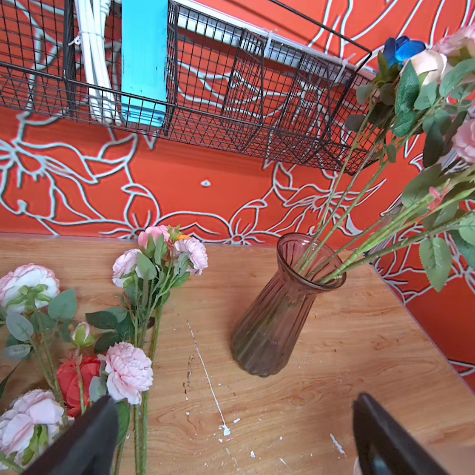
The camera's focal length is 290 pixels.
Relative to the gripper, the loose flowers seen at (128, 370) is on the left.
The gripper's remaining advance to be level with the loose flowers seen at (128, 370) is 18.3 cm.
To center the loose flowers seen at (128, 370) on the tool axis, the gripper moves 12.3 cm to the left and 19.1 cm down.
